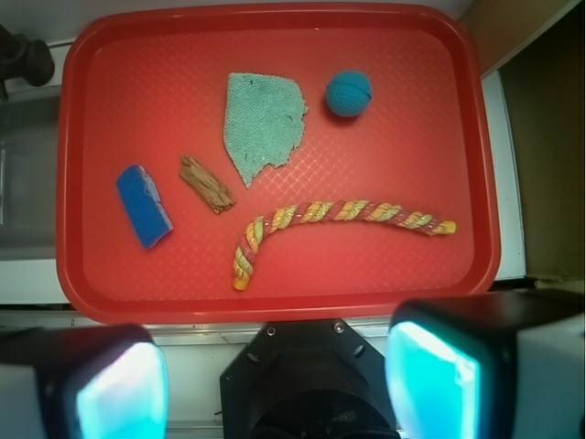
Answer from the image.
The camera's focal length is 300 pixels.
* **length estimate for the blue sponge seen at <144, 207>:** 2.8 in
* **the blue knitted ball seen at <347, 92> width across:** 1.5 in
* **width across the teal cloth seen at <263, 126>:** 2.9 in
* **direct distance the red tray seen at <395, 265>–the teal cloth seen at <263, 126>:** 6.8 in
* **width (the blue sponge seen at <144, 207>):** 1.2 in
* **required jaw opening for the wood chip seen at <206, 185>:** 0.9 in
